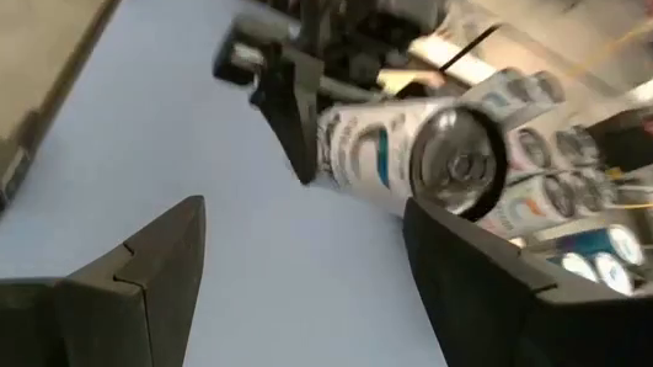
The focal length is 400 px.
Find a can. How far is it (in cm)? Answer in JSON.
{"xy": [408, 149], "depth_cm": 17.5}
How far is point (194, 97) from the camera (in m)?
0.514
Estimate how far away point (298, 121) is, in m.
0.234
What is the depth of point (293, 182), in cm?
52.6
